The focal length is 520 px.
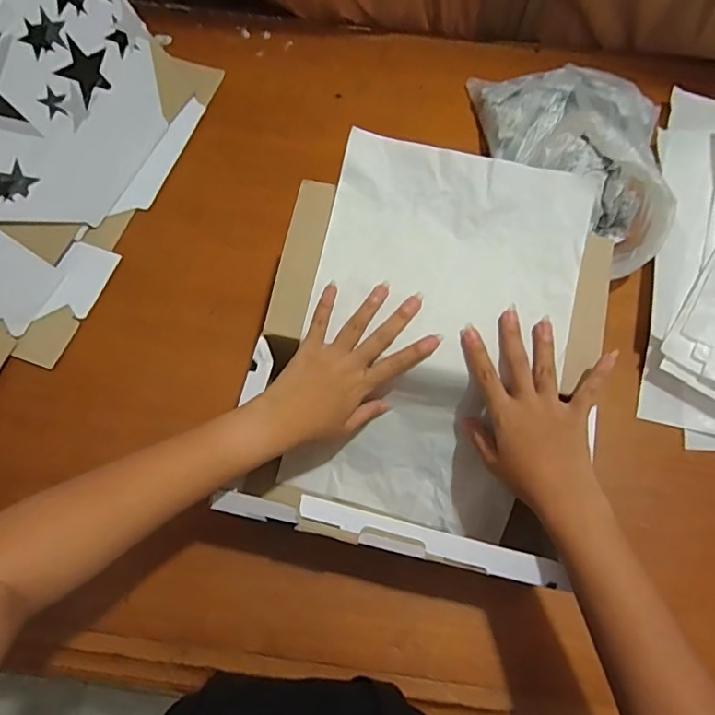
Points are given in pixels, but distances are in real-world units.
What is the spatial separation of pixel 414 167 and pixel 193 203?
10.80 inches

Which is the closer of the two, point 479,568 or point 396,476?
point 479,568

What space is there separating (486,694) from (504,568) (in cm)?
14.0

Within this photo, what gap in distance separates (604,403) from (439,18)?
52.8cm

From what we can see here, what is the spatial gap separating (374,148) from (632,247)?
0.984 ft

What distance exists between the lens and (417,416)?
1.538 feet

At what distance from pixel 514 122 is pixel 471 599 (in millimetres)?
495

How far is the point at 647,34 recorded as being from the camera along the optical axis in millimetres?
633

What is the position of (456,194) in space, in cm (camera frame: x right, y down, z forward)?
(8.4, -13.8, 44.1)

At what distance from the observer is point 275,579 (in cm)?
46.8

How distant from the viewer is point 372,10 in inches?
25.75

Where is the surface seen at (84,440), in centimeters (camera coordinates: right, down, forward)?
(-26.9, 8.2, 51.1)

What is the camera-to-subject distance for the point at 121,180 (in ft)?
1.901

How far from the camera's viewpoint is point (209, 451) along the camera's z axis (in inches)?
13.88

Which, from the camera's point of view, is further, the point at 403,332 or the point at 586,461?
the point at 403,332

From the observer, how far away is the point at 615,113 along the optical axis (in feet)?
1.822

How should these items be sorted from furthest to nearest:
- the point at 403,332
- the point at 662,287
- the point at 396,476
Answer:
the point at 662,287, the point at 396,476, the point at 403,332

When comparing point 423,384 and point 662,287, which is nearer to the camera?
point 423,384

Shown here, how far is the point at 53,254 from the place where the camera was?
0.546 m

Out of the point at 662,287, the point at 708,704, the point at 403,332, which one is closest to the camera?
the point at 708,704

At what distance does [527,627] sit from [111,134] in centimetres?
64.4

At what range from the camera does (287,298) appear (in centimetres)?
43.8

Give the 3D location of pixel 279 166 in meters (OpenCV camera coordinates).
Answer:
(-0.090, -0.222, 0.603)
